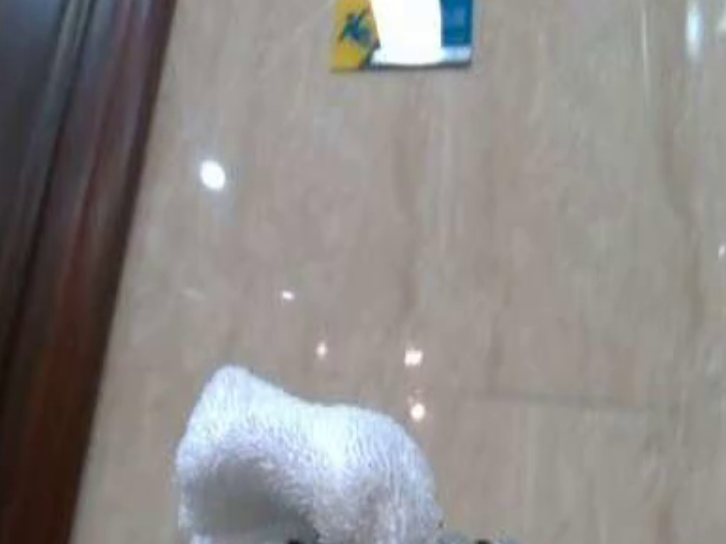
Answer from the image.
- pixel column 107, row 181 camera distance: 51 centimetres
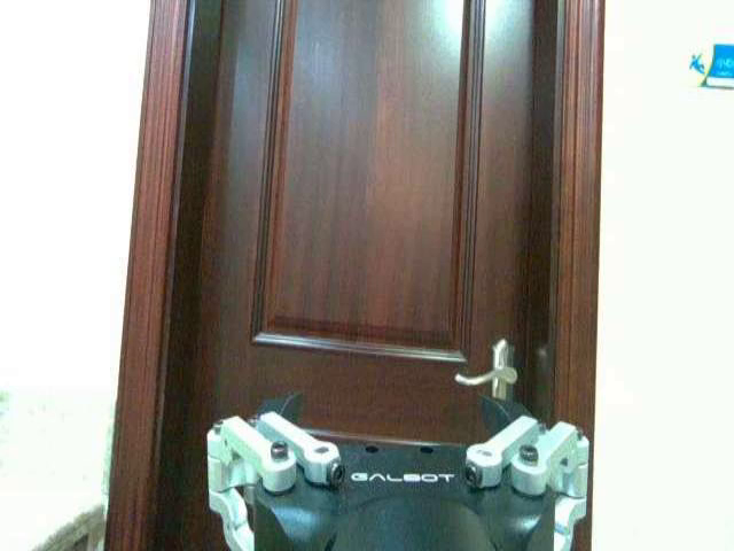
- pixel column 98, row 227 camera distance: 67 centimetres
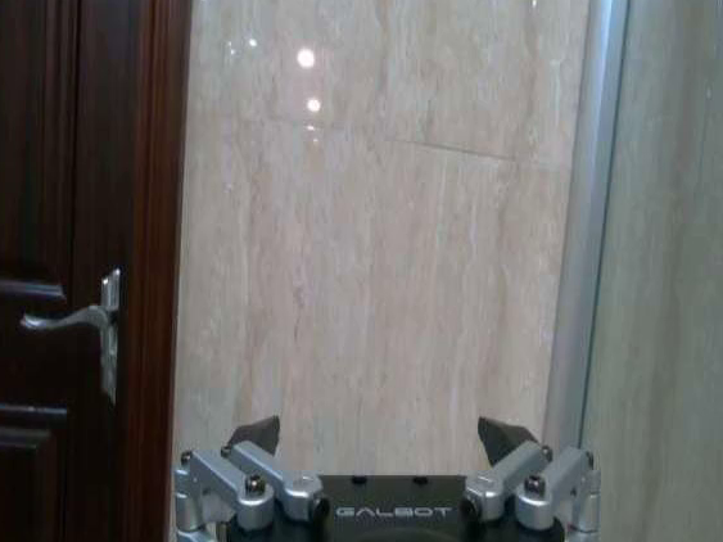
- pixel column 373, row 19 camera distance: 52 centimetres
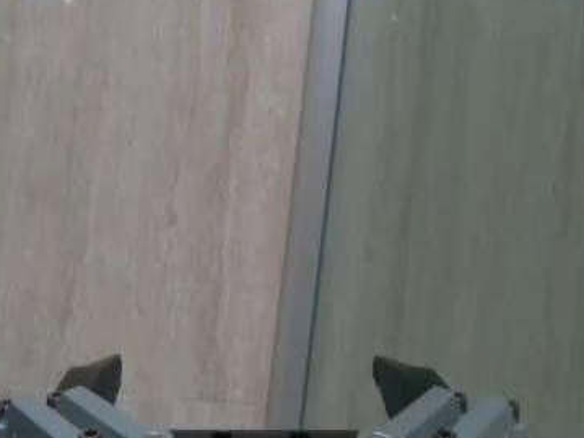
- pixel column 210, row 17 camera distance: 59 centimetres
